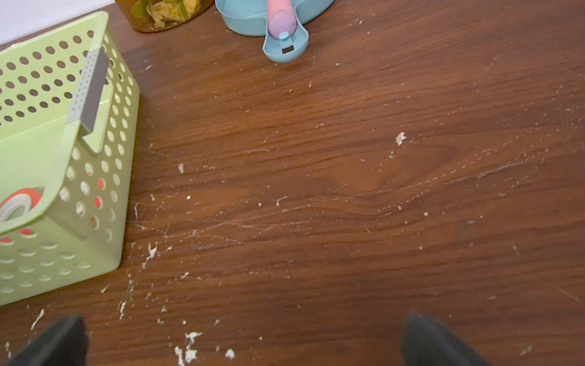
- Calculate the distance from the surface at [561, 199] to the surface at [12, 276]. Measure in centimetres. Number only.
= 32.9
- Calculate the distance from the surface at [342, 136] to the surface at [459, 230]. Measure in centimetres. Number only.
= 9.3
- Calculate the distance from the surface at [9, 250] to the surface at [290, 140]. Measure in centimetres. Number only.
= 20.0
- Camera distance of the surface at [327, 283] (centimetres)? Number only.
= 21.3
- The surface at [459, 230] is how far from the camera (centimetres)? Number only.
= 21.9
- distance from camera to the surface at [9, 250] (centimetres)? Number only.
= 17.9
